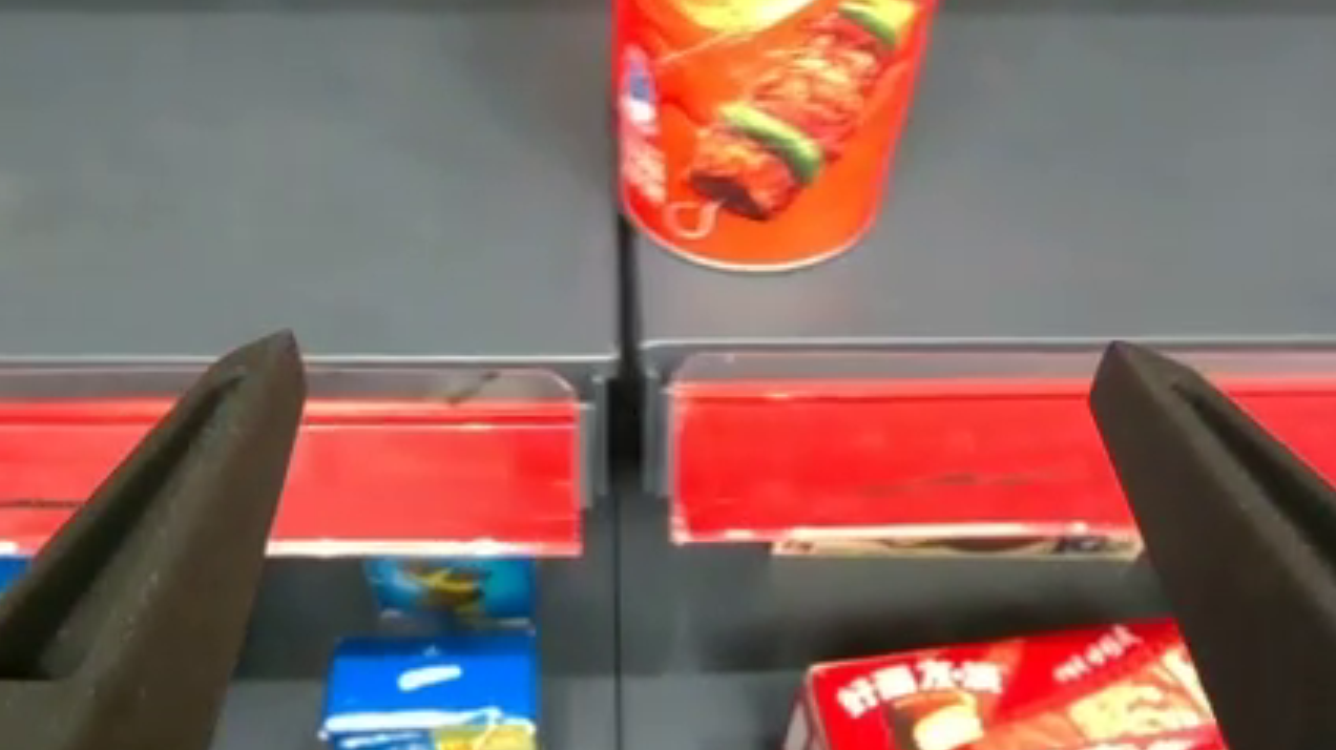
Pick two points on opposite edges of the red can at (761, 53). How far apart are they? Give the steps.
True size ~ 6.7 cm
Edge pixels: (616, 53), (921, 53)
Size in the image = 921 - 616 = 305 px
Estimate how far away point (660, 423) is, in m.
0.250
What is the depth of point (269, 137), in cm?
28.1
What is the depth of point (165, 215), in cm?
26.3
